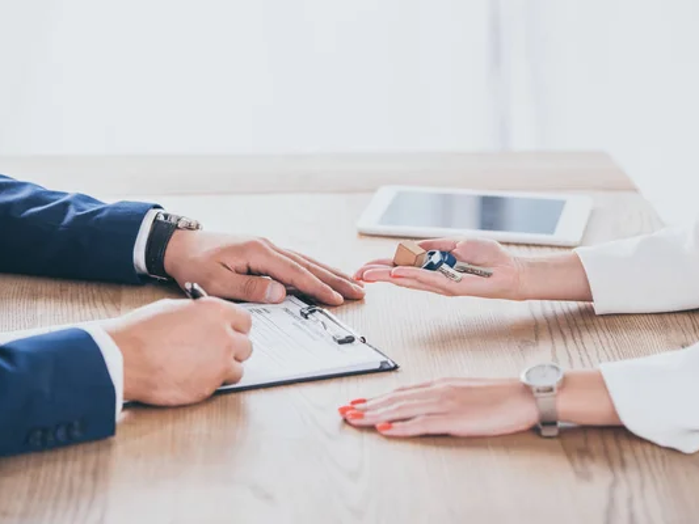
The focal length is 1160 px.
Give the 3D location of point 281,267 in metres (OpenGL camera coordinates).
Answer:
(-0.09, -0.01, -1.61)

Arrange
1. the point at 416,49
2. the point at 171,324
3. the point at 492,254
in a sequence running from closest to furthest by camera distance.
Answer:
the point at 171,324, the point at 492,254, the point at 416,49

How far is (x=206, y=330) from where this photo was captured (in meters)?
1.30

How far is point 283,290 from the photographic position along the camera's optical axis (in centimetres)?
159

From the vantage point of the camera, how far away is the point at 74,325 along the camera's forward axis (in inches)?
59.3

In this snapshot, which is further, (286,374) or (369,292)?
(369,292)

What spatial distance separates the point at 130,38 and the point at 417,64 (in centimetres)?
88

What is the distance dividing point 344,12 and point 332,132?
0.38 metres

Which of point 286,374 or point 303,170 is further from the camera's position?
point 303,170

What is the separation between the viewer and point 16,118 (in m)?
3.56

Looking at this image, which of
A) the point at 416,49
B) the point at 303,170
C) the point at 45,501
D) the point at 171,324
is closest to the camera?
the point at 45,501

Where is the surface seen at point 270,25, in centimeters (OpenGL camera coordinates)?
(-24, 72, -351)

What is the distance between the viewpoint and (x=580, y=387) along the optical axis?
1.23 meters

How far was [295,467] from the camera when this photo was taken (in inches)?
44.7

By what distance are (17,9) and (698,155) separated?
6.72 ft

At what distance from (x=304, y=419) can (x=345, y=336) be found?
0.71ft

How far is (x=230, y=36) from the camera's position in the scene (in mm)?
3501

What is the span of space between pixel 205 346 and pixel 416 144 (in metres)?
2.45

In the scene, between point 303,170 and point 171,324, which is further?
point 303,170

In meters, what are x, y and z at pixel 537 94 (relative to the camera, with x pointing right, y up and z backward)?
(0.59, 0.52, -3.62)

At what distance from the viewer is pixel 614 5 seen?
3.53m

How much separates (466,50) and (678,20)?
636mm

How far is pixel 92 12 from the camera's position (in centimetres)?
347
